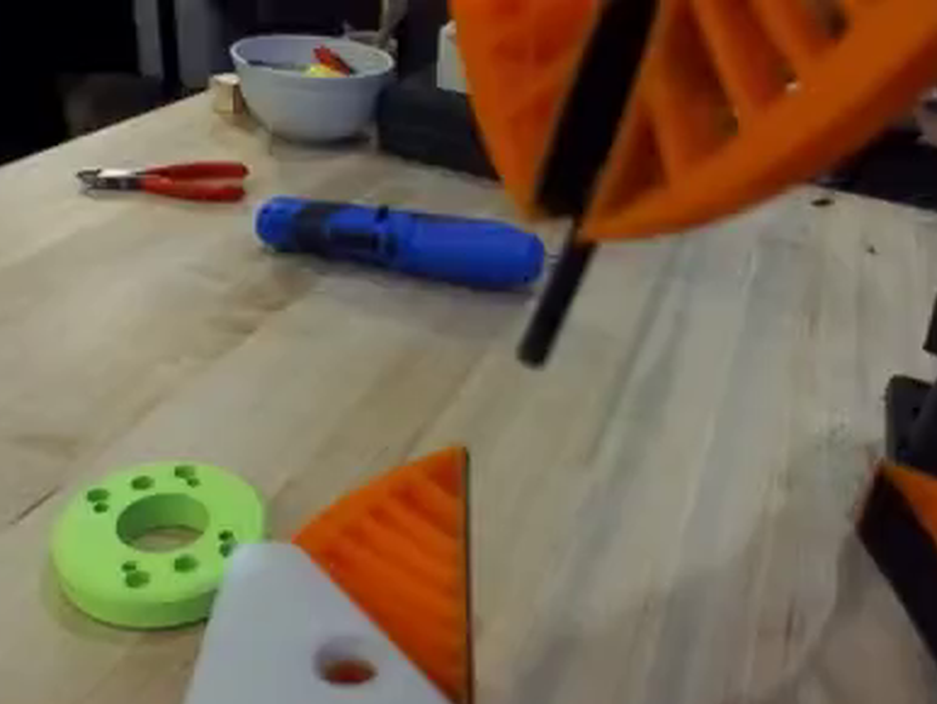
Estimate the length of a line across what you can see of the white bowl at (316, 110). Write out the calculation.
True span ≈ 12.2 cm
Edges: (243, 87), (379, 87)
Span in pixels = 379 - 243 = 136 px
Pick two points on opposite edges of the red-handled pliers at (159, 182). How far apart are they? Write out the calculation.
True span ≈ 12.1 cm
Edges: (81, 182), (236, 182)
Span in pixels = 236 - 81 = 155 px
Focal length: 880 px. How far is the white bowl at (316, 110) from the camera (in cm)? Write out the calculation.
Depth = focal length × true span / span in pixels = 880 × 12.2 / 136 = 78.9 cm
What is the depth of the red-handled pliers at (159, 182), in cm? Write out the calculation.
Depth = focal length × true span / span in pixels = 880 × 12.1 / 155 = 68.7 cm
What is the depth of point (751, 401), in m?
0.543
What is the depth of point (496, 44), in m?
0.117
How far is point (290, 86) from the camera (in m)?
0.782
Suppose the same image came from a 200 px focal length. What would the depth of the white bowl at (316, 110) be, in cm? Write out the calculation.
Depth = focal length × true span / span in pixels = 200 × 12.2 / 136 = 17.9 cm
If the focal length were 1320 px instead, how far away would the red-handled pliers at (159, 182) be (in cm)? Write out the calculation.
Depth = focal length × true span / span in pixels = 1320 × 12.1 / 155 = 103.0 cm
